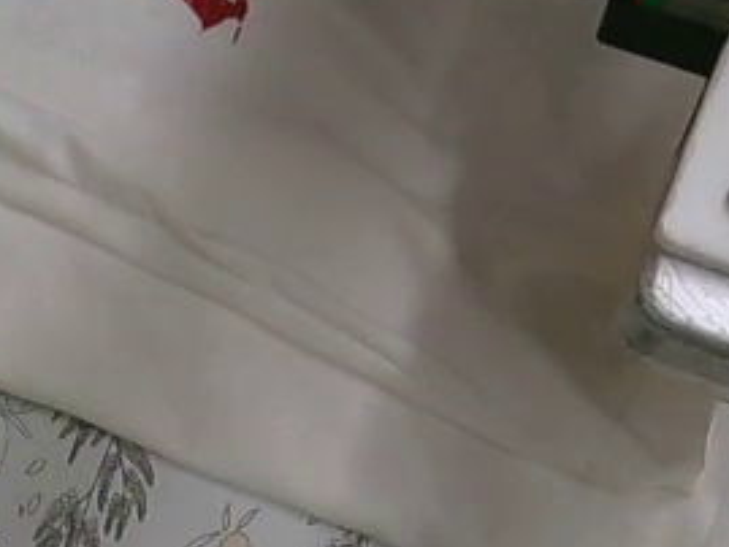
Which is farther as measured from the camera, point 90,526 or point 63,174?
point 63,174

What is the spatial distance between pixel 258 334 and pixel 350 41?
0.10m

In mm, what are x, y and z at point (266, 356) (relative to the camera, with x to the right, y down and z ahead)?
(-26, 22, 277)

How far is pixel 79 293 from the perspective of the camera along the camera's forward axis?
0.29m

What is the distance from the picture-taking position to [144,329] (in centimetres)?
28.5

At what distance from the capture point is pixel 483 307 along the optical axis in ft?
0.92

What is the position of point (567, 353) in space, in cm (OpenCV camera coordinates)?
(5.1, 2.1, 27.0)

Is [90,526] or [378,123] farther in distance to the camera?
[378,123]

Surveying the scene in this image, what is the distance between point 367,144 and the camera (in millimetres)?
312

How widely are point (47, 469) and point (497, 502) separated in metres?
0.11

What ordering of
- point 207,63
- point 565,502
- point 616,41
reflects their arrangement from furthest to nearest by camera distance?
point 207,63, point 565,502, point 616,41

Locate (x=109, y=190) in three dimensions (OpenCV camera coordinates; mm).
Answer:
(-75, -24, 312)

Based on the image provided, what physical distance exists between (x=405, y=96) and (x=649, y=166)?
0.07 metres

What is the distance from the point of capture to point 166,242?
30.0 centimetres

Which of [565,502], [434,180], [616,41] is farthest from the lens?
[434,180]

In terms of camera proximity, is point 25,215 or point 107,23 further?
point 107,23

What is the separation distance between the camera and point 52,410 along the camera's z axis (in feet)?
0.90

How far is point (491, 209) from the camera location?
297mm

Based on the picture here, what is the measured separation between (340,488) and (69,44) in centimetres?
17.8

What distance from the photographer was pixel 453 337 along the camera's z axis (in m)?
0.28

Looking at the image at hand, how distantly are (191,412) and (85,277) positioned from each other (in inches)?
2.15

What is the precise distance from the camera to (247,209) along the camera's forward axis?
304 millimetres

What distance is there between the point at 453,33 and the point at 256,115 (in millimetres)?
65
